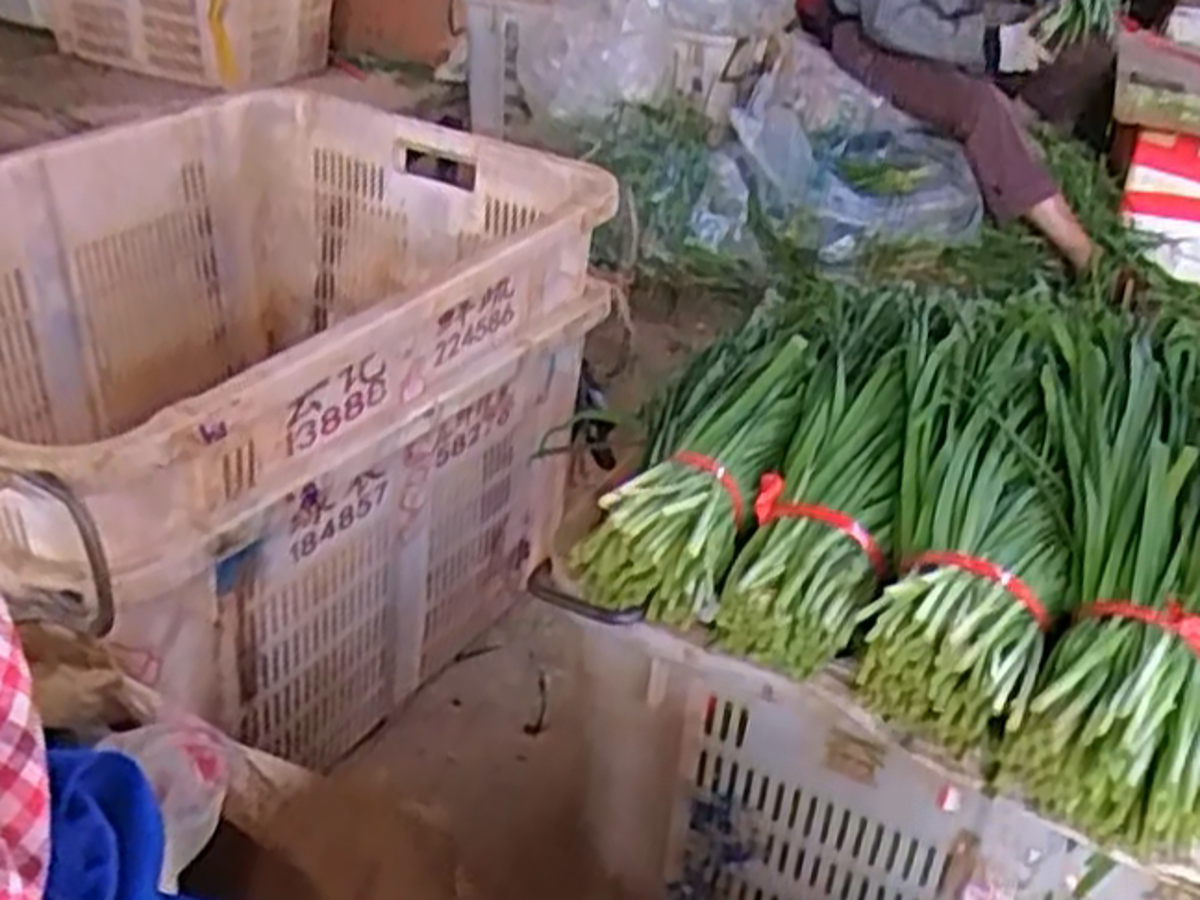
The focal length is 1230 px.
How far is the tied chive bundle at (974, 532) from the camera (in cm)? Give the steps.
Edges: (1029, 301), (937, 746)
Actual size ≈ 29.4 cm
Apparent size = √((1029 − 937)² + (746 − 301)²) = 454 px
Distance = focal length × actual size / apparent size = 1230 × 29.4 / 454 = 79.7 cm
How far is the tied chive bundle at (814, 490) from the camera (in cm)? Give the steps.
Edges: (901, 304), (772, 669)
Actual size ≈ 26.9 cm
Apparent size = √((901 − 772)² + (669 − 304)²) = 387 px
Distance = focal length × actual size / apparent size = 1230 × 26.9 / 387 = 85.5 cm
